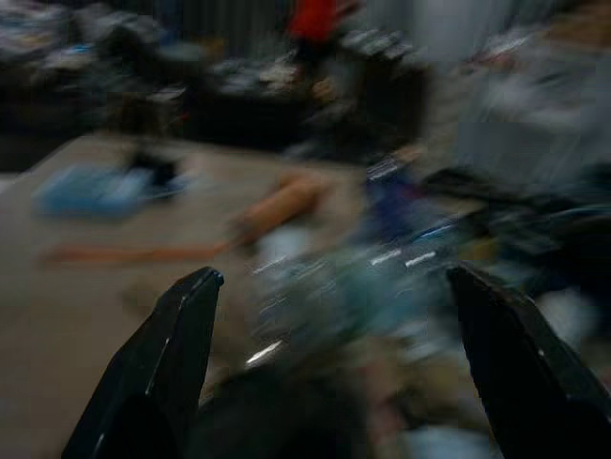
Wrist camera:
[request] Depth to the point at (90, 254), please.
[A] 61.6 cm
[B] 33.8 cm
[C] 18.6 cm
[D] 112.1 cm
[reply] [B]
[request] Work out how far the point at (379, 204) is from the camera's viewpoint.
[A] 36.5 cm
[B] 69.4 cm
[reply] [A]
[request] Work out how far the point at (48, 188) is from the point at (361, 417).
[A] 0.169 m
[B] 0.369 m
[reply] [B]
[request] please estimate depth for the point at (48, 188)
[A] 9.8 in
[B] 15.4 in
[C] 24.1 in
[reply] [B]
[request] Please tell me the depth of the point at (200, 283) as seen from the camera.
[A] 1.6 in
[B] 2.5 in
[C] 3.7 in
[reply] [C]
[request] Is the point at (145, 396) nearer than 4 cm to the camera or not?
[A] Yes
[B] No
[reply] [B]
